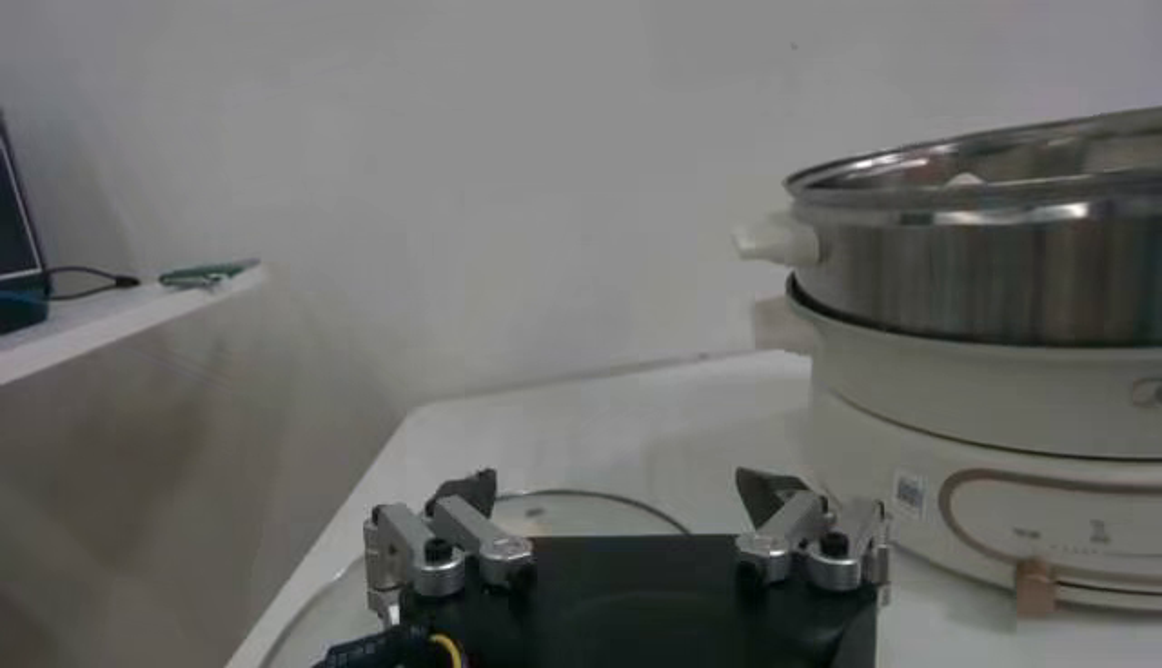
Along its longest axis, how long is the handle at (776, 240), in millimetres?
51 millimetres
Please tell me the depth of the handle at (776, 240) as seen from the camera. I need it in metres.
0.354 metres
